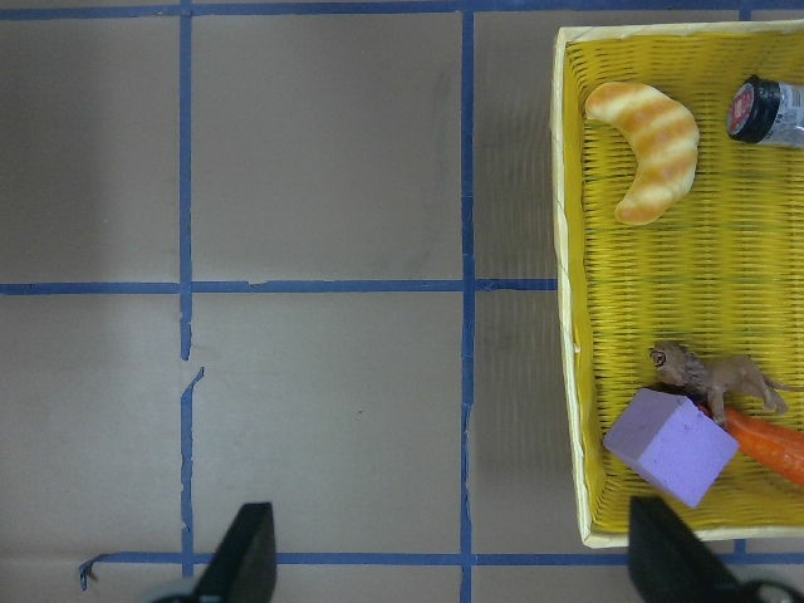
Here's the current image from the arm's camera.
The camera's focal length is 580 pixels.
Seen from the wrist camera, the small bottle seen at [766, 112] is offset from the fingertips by 25.9 cm to the right.
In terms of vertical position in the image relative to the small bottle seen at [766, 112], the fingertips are further down.
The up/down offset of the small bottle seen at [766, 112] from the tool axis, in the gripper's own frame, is 17.2 cm up.
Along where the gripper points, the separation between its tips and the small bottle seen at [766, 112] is 29.9 cm.
